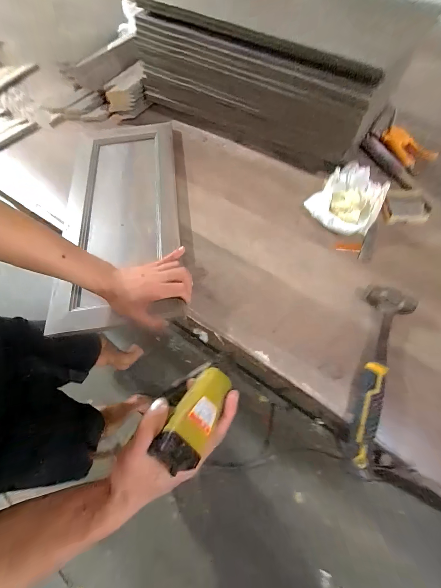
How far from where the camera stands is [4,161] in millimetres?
639

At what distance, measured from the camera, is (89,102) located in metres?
0.68

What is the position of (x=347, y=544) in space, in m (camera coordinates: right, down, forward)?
(0.481, 0.948, 0.907)

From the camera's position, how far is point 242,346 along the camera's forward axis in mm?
390

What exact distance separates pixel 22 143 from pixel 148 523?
1447 mm

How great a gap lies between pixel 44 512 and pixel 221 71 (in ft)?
2.44

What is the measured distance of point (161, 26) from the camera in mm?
512

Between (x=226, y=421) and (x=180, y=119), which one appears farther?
(x=180, y=119)

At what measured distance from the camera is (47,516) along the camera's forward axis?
9.70 inches

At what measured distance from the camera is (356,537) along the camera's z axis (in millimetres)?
909

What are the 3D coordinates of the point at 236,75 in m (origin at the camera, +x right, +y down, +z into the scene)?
(0.032, -0.432, 0.474)

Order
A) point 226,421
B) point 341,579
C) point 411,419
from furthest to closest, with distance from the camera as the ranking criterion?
point 341,579, point 411,419, point 226,421

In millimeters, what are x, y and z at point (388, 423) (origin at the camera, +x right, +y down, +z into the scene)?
(233, 179, 332)

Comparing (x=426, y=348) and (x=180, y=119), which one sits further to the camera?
(x=180, y=119)

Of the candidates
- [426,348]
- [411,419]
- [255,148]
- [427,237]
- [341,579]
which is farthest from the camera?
[341,579]

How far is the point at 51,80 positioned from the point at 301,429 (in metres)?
1.59

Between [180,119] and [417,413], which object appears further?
[180,119]

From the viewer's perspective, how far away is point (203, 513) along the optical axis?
3.347 feet

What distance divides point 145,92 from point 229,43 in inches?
11.97

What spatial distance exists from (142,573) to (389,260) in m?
1.35

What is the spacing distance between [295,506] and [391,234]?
114.8cm

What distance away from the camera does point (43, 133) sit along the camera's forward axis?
26.11 inches

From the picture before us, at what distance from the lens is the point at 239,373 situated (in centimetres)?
121.3
